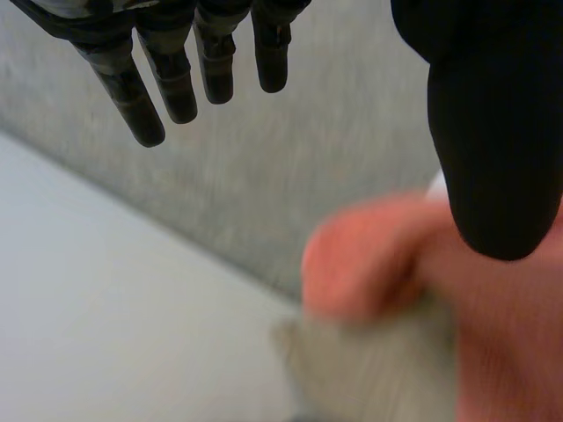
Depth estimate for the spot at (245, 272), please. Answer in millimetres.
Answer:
Roughly 653 mm
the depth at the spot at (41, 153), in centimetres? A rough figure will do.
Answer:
Roughly 60 cm
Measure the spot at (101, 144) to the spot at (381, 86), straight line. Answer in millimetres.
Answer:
Roughly 491 mm
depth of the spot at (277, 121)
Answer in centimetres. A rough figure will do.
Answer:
Roughly 59 cm
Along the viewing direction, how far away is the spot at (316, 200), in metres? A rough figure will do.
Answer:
Roughly 0.62 m
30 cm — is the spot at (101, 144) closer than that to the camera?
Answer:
No
